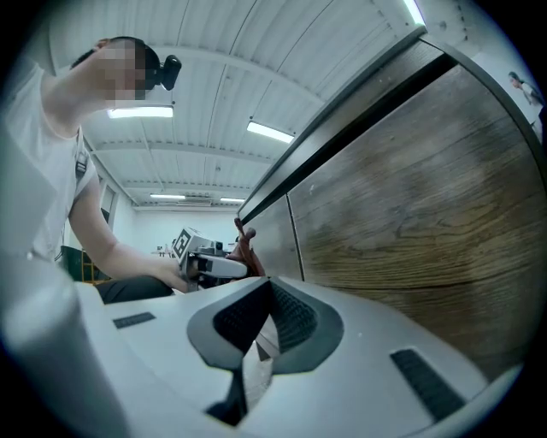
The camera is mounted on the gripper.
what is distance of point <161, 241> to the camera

It's 3.717 m away.

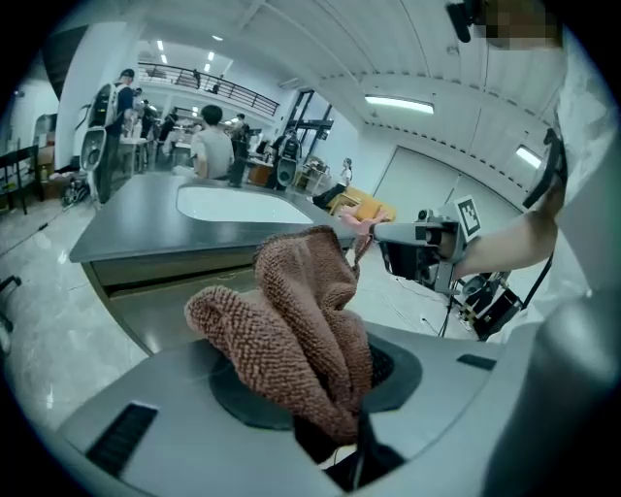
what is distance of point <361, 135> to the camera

It's 3.407 m away.

